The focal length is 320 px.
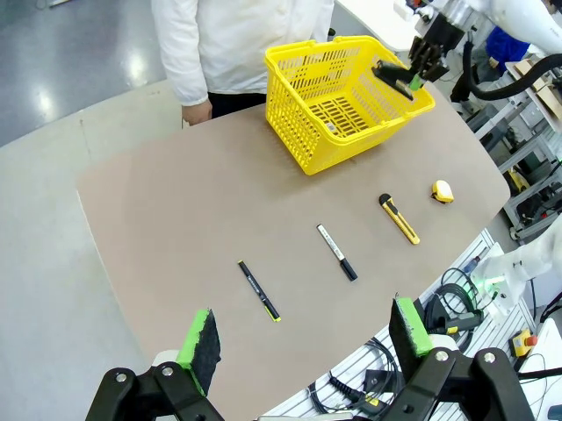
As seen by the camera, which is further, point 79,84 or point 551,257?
point 79,84

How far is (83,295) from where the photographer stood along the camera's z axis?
4.075 feet

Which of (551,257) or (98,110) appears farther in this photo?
(98,110)

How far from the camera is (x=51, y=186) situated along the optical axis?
1.400 m

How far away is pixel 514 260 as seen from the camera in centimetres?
78.8

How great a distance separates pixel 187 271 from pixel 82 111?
5.473ft

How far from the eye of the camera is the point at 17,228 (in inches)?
49.49

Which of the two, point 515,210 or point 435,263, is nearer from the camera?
point 435,263

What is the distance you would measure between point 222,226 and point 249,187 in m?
0.107

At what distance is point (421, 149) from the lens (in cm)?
85.9

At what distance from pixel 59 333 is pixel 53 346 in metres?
0.075

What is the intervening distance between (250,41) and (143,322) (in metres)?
0.645

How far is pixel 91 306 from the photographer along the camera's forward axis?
123.1 centimetres

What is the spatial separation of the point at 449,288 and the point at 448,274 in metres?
0.048

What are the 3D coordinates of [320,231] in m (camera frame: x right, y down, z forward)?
(0.085, 0.035, 0.664)

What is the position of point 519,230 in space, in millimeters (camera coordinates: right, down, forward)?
(1889, 125, 2014)

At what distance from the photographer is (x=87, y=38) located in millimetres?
1887

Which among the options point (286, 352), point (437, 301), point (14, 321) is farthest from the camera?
point (14, 321)

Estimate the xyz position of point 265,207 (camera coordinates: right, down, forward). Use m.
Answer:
(-0.031, -0.014, 0.657)

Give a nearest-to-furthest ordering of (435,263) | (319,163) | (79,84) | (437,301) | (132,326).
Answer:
(132,326) → (319,163) → (435,263) → (437,301) → (79,84)

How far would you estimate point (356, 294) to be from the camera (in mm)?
630

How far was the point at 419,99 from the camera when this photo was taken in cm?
68.3

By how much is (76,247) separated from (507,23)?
68.74 inches
